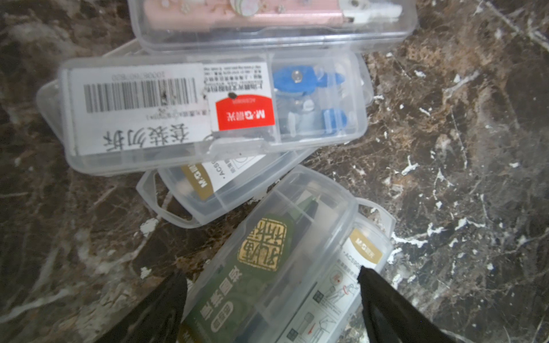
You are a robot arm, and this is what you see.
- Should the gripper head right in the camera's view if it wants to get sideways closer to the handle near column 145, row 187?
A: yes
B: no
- B
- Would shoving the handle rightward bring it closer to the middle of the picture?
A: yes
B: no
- A
